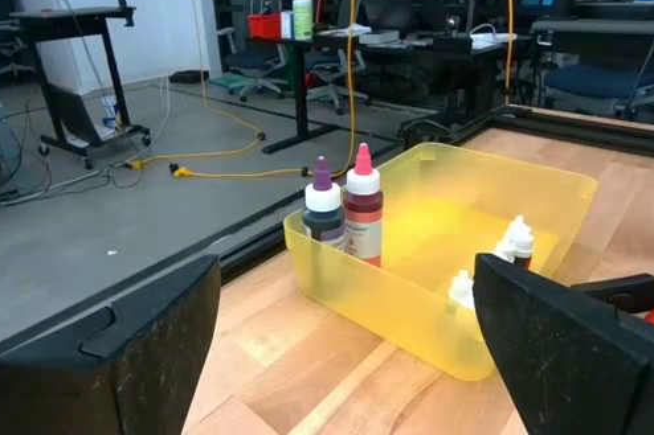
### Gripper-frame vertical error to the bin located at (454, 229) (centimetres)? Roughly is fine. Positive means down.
13

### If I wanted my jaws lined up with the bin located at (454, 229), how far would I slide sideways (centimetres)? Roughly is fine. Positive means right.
15

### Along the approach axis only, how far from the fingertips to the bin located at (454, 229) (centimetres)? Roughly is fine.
33

